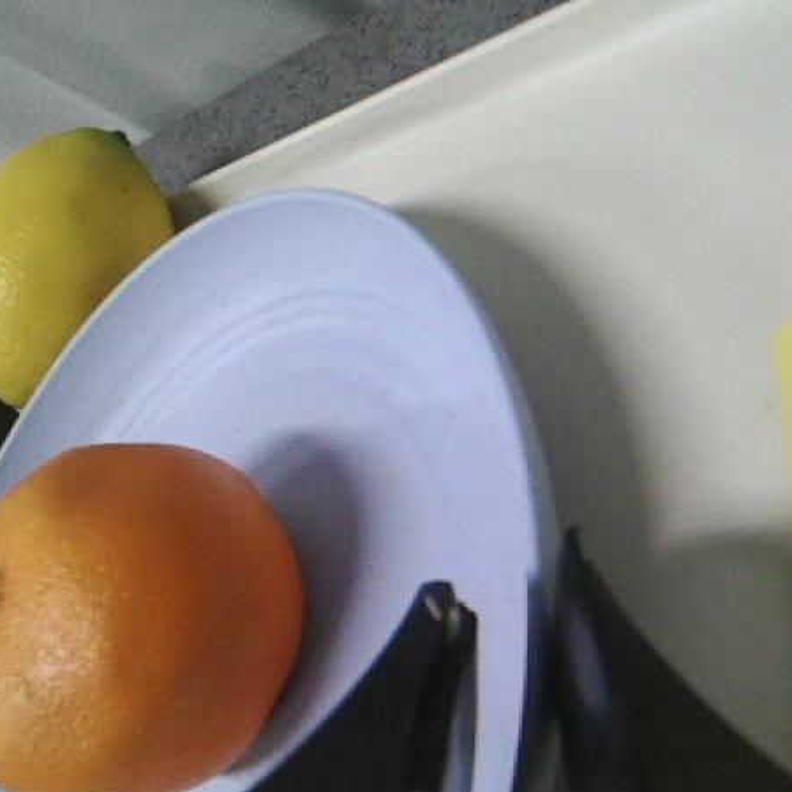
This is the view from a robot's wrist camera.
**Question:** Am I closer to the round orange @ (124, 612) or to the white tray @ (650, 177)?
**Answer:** round orange

